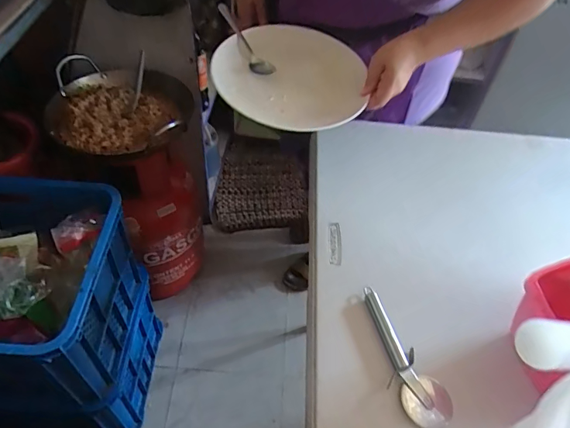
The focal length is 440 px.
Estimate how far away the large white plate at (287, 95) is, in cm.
72.1
